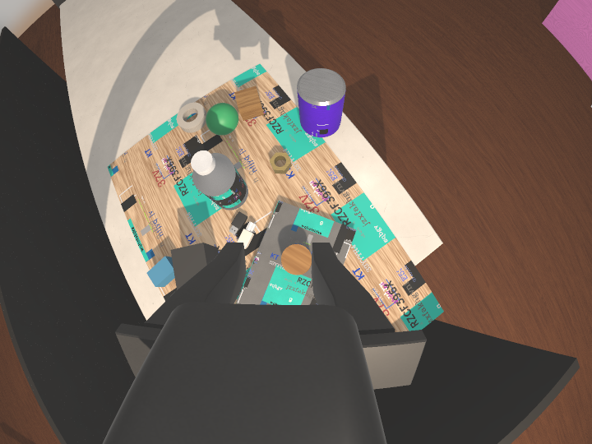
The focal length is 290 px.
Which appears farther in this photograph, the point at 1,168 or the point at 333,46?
the point at 333,46

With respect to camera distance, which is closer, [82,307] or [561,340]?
[82,307]

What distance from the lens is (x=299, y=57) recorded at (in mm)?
1633

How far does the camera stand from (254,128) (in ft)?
1.693

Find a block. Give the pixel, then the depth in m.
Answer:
[191,261], 0.408 m

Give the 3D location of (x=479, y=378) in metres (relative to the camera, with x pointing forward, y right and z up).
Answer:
(0.376, 0.309, -0.264)

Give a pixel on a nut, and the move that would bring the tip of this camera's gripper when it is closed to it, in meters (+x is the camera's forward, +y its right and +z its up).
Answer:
[279, 157], offset (0.330, -0.017, 0.130)

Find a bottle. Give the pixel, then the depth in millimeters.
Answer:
[219, 179], 380 millimeters

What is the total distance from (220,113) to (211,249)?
22.7cm

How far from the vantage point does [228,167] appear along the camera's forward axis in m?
0.390

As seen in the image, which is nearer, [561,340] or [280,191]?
[280,191]

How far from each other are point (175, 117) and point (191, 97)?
0.181 feet

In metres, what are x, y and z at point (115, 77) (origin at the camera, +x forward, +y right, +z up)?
(0.578, -0.454, 0.363)

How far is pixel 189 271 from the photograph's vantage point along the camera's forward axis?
40.5 centimetres

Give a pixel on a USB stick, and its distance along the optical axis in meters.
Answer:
(238, 223), 0.475 meters

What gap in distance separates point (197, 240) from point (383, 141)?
1.279m

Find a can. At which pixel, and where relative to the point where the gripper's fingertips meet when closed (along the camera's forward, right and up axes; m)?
(321, 101), offset (0.237, 0.046, 0.194)

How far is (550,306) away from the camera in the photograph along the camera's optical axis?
4.071 feet

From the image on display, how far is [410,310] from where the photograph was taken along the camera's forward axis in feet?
1.438

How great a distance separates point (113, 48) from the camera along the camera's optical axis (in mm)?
605

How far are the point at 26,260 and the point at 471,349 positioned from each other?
1.001 m

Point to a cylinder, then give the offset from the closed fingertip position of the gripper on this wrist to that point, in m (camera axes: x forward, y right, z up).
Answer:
(296, 259), offset (0.266, 0.010, -0.034)

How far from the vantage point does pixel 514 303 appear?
1.270 metres
